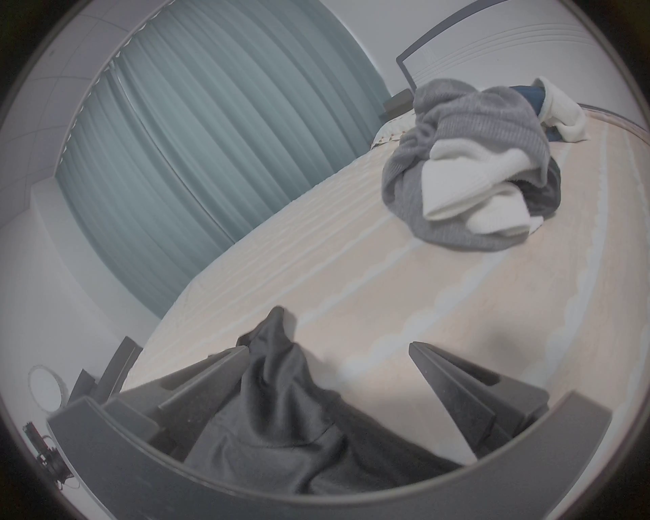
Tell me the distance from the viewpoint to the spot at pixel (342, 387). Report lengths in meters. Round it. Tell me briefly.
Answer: About 0.10 m from the camera.
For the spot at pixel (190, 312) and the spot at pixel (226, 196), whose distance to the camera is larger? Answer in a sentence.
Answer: I think the spot at pixel (226, 196).
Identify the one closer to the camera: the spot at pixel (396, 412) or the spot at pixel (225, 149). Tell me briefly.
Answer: Should be the spot at pixel (396, 412).
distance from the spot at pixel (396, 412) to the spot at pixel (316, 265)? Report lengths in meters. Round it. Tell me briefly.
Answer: About 0.20 m.
